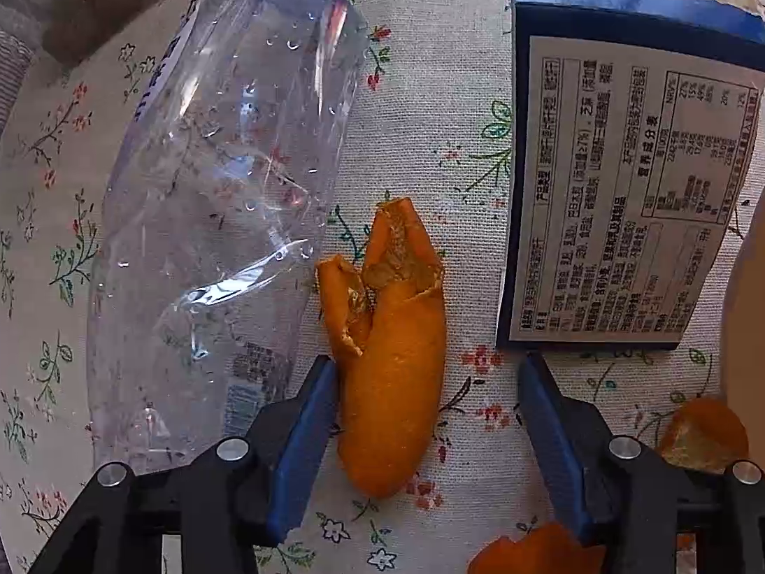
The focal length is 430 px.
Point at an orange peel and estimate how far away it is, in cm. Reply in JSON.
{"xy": [392, 351], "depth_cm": 10.5}
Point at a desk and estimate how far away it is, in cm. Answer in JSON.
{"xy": [452, 8], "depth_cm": 13.4}
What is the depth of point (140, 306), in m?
0.085
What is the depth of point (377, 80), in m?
0.134
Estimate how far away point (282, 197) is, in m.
0.104
